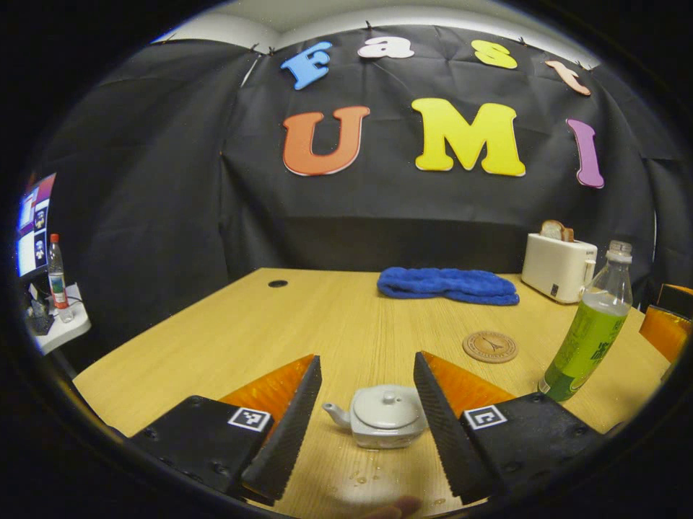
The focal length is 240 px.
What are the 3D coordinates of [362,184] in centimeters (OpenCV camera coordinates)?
(4.4, -24.6, 63.0)

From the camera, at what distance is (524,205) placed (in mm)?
486

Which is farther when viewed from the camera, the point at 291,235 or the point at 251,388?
the point at 291,235

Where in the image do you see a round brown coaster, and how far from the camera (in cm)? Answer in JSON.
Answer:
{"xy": [490, 347], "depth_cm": 26.0}

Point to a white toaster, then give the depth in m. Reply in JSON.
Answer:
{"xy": [558, 267], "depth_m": 0.343}

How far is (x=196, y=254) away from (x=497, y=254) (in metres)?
0.965

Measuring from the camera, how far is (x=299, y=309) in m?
0.438

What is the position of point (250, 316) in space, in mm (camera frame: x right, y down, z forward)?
(-187, 122, 404)

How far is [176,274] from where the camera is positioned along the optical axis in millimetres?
635

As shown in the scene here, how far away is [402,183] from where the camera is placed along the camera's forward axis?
1.957 ft

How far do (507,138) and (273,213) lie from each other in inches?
30.91

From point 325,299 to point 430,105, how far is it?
70.6cm

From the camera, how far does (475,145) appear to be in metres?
0.507

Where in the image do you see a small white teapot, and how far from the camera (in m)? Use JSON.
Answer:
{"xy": [383, 418], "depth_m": 0.118}

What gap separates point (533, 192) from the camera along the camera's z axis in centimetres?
46.6

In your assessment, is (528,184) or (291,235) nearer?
(528,184)

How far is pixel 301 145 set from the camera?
2.214 ft

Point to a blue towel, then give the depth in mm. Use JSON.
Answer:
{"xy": [448, 283], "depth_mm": 464}

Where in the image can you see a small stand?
(58, 328)

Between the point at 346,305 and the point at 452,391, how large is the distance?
0.370m

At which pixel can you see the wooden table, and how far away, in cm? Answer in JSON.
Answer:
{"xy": [307, 324], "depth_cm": 37.9}

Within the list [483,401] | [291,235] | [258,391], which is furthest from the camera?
[291,235]

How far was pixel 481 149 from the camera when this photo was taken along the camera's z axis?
503mm
